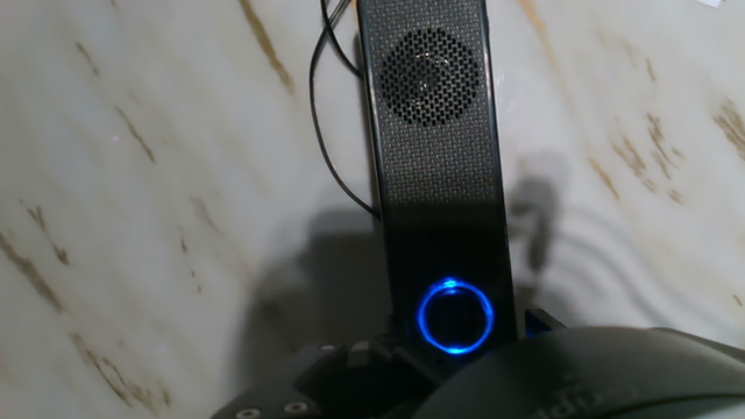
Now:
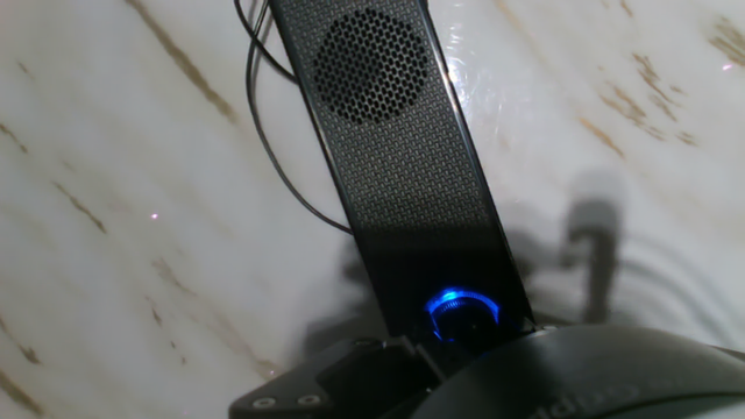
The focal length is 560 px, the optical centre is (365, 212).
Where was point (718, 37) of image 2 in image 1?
[722, 117]
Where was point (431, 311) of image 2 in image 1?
[431, 294]
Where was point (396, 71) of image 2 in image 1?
[450, 87]
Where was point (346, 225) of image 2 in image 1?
[369, 205]
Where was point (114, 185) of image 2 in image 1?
[172, 123]
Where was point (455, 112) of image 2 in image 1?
[491, 132]
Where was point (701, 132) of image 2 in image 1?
[688, 193]
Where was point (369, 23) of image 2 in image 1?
[437, 41]
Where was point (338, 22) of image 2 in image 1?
[411, 34]
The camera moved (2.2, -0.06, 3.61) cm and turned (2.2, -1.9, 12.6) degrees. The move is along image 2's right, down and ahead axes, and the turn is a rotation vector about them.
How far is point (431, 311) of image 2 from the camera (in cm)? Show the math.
Same point in image 1: (431, 294)
Lens distortion: small
With the camera's turn undone = (431, 294) rotated by (-2.2, 1.9, -12.6) degrees = (469, 298)
Shift in x = 469 - 431 = 38 px
Pixels from centre = 469 - 365 = 104 px
Depth = (focal length × move right - pixels from centre × move ahead) / shift = (560 × 2.2 - 104 × 3.61) / 38 = (1232 - 375.44) / 38 = 856.56 / 38 = 22.5 cm
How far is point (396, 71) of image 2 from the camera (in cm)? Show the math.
Same point in image 1: (450, 87)
Lens distortion: small
With the camera's turn undone = (450, 87) rotated by (-2.2, 1.9, -12.6) degrees = (441, 91)
Shift in x = 441 - 396 = 45 px
Pixels from centre = 441 - 365 = 76 px
Depth = (focal length × move right - pixels from centre × move ahead) / shift = (560 × 2.2 - 76 × 3.61) / 45 = (1232 - 274.36) / 45 = 957.64 / 45 = 21.3 cm
